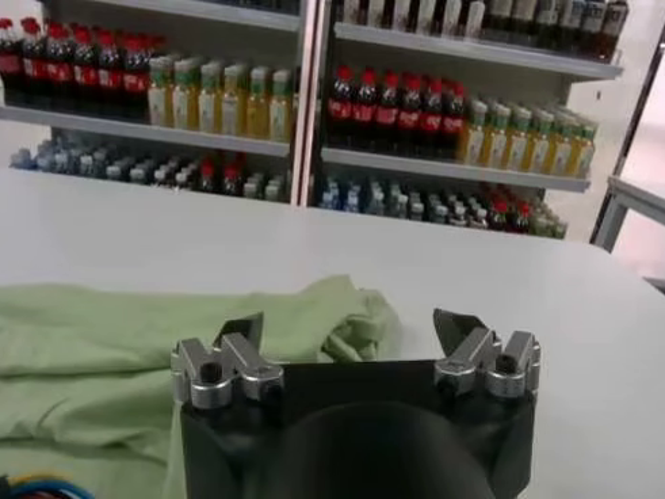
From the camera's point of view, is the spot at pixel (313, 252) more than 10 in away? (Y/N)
Y

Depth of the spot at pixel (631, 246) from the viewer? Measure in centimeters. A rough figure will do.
Estimated at 216 cm.

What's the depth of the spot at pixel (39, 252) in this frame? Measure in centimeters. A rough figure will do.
43 cm or so.

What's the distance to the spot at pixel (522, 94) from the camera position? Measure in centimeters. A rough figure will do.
I'd estimate 165 cm.

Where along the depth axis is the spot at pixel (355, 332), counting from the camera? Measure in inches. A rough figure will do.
About 13 in.

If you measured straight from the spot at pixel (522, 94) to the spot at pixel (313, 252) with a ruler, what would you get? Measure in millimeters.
About 1488 mm.

